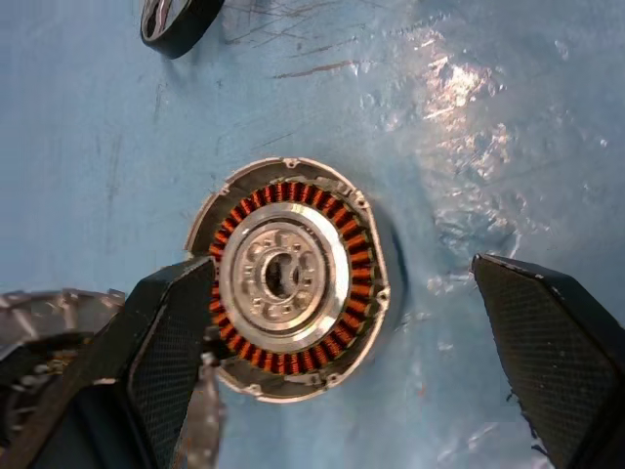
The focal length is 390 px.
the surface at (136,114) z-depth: 10.1in.
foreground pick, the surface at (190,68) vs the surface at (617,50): The surface at (617,50).
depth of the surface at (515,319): 3.4in.
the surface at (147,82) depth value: 10.0in.
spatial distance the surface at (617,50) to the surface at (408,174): 3.3in.
